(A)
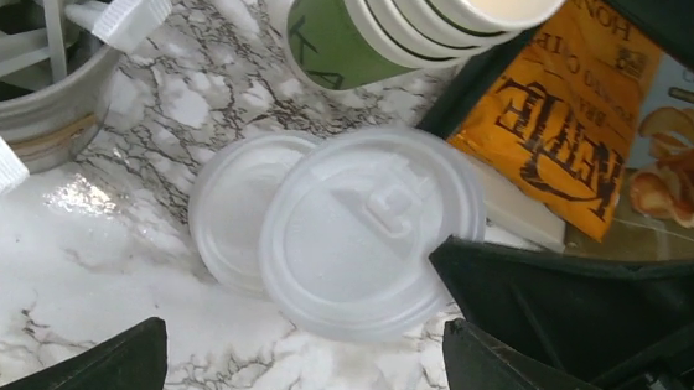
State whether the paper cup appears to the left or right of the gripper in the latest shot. Right.
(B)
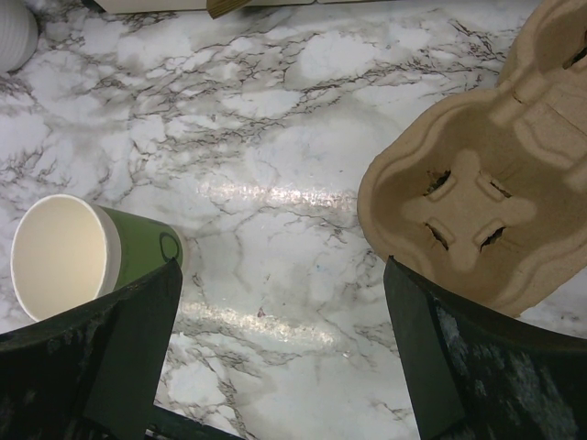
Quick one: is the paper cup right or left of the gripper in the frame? Left.
